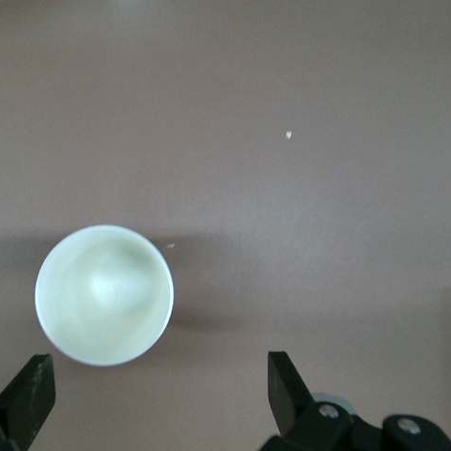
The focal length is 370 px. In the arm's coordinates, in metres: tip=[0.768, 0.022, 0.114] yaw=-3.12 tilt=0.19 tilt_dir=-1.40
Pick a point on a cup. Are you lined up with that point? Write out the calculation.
Cup: at (103, 295)
Spot straight below the gripper: (173, 316)
Error right in the image ≈ -0.051 m
Error up in the image ≈ 0.017 m
Image right, in the arm's axes = (cos(yaw), sin(yaw)) = (cos(-3.12), sin(-3.12)) = (-1.000, -0.022)
Image up, in the arm's axes = (-sin(yaw), cos(yaw)) = (0.022, -1.000)
Move = error right · image right + error up · image up = -0.051 · (-1.000, -0.022) + 0.017 · (0.022, -1.000) = (0.051, -0.016) m
New position = tip + move = (0.768, 0.022) + (0.051, -0.016) = (0.819, 0.006) m
Length of the move = √(0.051² + (-0.016)²) = 0.053 m
Lined up (within 0.02 m)? 0.053 ≥ 0.02, so no
